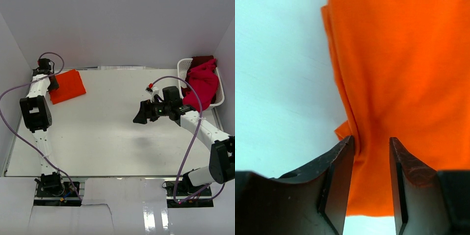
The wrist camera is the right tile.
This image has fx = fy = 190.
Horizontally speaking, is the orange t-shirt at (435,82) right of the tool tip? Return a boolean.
True
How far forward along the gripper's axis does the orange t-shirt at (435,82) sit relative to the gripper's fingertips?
4.6 cm
